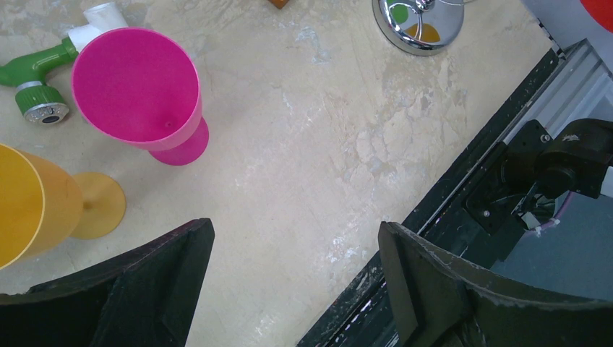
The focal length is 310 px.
- I need to know whether the green pipe fitting @ column 41, row 103 is less than 600 mm from the hand's fingertips. Yes or no?
= yes
- How far apart sideways are the gripper tips and the yellow cup @ column 58, row 205, and in what direction? Give it in mm.
= left: 167
- Is the yellow cup @ column 58, row 205 beyond where the jaws end up after a 100 mm advance along their pointing direction? Yes or no?
= no
